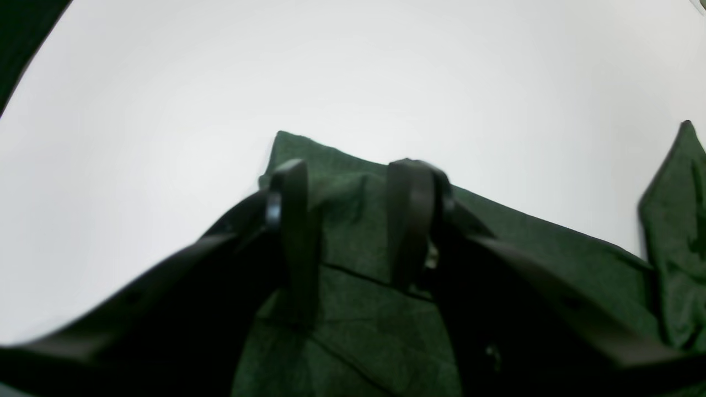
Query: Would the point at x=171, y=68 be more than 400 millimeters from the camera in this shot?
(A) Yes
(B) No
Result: (B) No
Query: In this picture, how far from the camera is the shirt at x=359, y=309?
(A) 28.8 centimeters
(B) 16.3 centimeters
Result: (B) 16.3 centimeters
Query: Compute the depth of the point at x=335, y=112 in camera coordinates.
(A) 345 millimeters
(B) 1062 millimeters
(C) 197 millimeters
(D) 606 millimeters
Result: (C) 197 millimeters
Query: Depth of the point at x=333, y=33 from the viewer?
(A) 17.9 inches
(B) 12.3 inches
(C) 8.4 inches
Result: (C) 8.4 inches
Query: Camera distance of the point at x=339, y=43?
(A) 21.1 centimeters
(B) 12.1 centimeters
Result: (A) 21.1 centimeters
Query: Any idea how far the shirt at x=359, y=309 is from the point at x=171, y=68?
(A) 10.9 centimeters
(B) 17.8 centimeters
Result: (B) 17.8 centimeters
